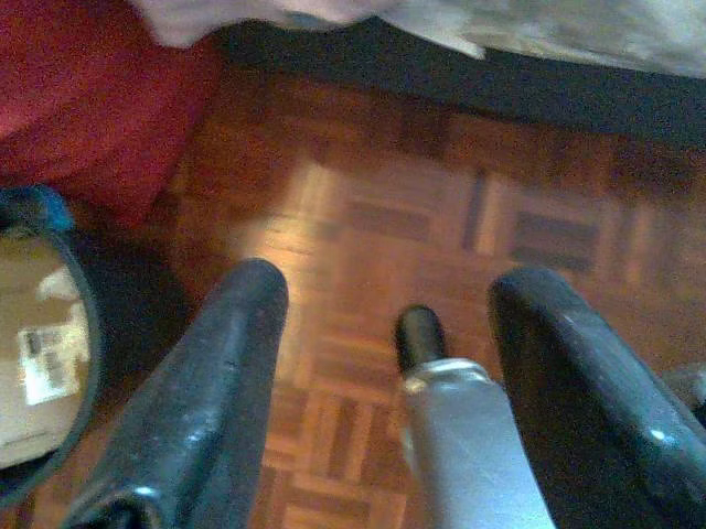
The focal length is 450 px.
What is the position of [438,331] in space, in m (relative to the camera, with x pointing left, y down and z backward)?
(-0.125, 0.097, -0.642)

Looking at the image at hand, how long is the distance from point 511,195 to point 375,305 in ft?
0.860

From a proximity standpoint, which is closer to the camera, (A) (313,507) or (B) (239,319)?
(B) (239,319)

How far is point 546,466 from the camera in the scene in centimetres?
7.6

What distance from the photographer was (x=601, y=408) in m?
0.060

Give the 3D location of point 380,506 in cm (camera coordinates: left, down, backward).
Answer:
(-4.3, 36.2, -66.2)

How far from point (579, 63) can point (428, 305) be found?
363mm

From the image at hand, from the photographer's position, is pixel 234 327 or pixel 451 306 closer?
pixel 234 327

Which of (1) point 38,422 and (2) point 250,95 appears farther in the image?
(2) point 250,95

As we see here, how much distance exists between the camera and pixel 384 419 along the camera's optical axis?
2.175 ft

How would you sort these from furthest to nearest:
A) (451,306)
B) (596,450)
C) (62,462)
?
(451,306) → (62,462) → (596,450)

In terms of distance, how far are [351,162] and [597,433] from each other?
2.097 ft

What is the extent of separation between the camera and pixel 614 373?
2.44 inches

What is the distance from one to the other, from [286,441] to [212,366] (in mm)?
668

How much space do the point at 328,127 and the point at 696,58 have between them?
1.455 ft

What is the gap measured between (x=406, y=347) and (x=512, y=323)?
1.771ft

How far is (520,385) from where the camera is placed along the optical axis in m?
0.088

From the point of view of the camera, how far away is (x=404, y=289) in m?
0.668

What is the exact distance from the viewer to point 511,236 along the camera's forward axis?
667 mm

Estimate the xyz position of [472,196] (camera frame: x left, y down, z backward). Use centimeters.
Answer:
(-18.1, -10.1, -66.6)

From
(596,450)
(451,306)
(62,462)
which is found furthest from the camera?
(451,306)

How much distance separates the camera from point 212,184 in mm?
687

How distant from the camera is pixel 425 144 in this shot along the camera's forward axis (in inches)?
26.40
